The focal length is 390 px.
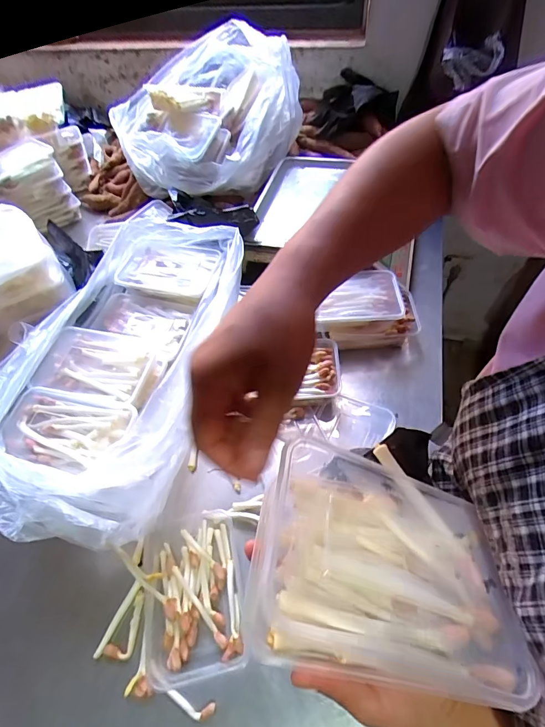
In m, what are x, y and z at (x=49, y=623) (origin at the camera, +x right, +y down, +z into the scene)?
(-0.288, 0.335, 0.501)

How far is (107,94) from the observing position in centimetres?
110.0

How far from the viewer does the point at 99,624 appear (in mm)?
508

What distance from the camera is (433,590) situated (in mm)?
242

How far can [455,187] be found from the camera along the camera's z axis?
0.32 metres

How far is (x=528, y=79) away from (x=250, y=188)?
2.292 feet

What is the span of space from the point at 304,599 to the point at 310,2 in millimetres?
829

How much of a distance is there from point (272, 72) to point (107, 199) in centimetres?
47.3

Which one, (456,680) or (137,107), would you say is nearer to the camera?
(456,680)

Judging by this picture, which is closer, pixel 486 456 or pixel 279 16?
pixel 486 456

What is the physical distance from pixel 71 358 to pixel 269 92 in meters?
0.68

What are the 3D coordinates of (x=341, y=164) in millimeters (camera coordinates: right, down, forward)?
(154, -444, 869)

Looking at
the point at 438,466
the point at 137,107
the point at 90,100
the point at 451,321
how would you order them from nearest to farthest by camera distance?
the point at 438,466 < the point at 137,107 < the point at 90,100 < the point at 451,321

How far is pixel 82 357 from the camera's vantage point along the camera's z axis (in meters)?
0.56

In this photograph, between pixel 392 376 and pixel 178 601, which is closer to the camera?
pixel 178 601

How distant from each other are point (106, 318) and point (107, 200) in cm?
45.3

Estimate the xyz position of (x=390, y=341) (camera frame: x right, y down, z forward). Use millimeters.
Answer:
(202, -38, 664)

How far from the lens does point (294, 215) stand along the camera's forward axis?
0.88 m

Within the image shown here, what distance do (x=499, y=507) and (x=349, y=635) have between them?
0.396 ft

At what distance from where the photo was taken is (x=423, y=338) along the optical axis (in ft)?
2.24

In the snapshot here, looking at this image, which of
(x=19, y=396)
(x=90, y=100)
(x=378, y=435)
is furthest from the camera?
(x=90, y=100)

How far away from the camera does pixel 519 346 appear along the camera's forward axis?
0.833ft

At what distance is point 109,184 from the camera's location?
37.80 inches
